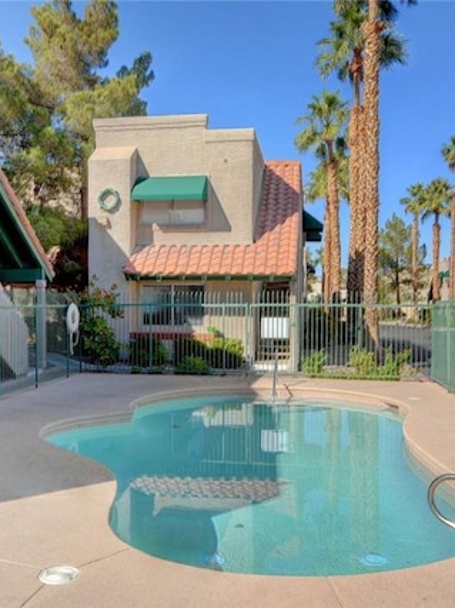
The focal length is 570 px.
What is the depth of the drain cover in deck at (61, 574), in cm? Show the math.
Opposite edges: (37, 577), (79, 573)
True size ≈ 33.2 cm
Apparent size = sqrt((79 - 37)^2 + (577 - 573)^2) = 42 px
Distance = focal length * true size / apparent size = 570 * 33.2 / 42 = 450.6 cm
